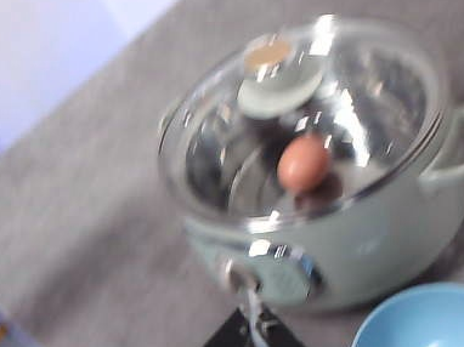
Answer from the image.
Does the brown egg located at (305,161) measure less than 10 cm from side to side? Yes
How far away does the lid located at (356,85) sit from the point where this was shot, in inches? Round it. 19 in
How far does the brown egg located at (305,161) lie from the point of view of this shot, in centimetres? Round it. 47 cm
